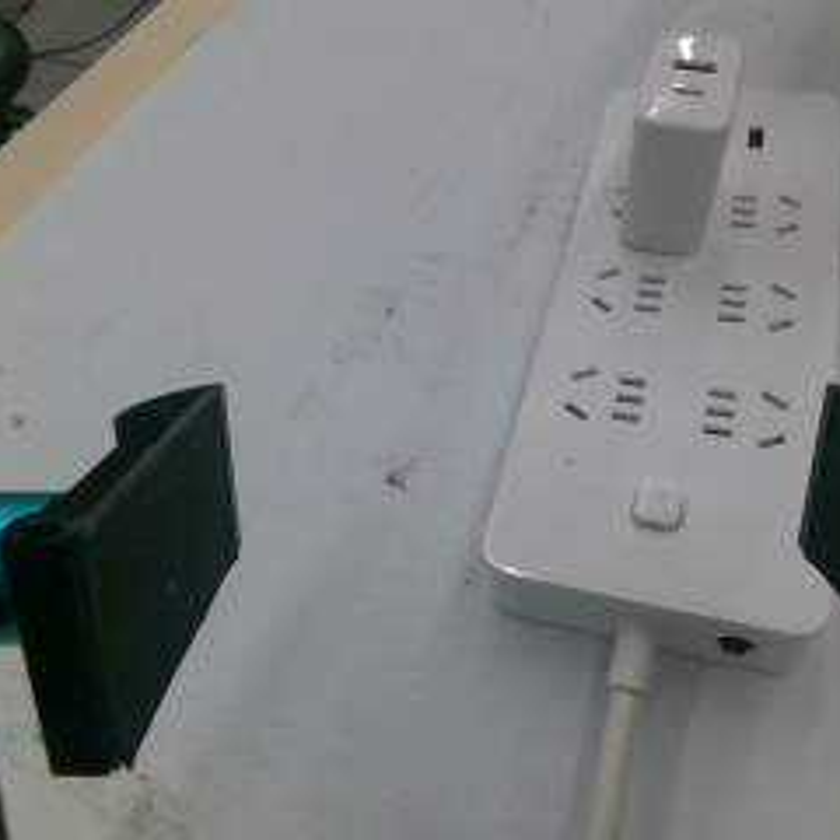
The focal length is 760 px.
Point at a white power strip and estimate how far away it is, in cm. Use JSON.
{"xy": [645, 523], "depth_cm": 19.5}
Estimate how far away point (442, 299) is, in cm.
29.8
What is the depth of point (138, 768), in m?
0.21
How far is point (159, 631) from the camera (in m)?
0.08
